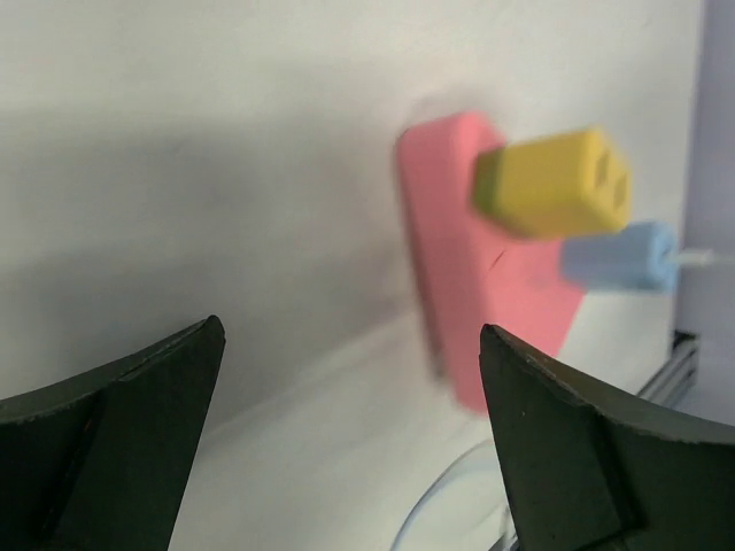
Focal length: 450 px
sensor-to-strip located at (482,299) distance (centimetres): 18.7
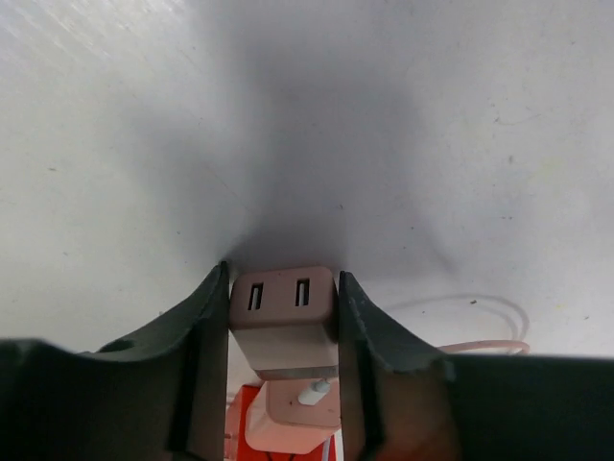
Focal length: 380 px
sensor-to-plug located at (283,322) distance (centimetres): 12.6
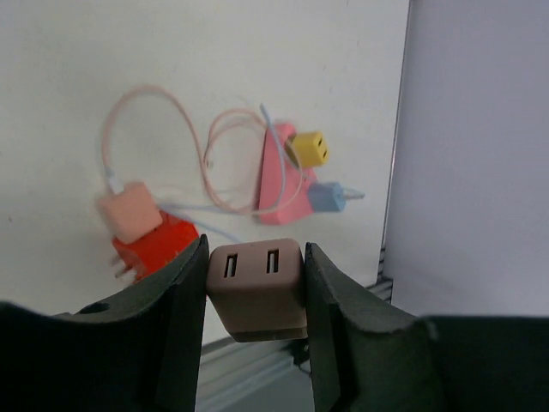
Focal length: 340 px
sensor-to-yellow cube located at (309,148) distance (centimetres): 41.8
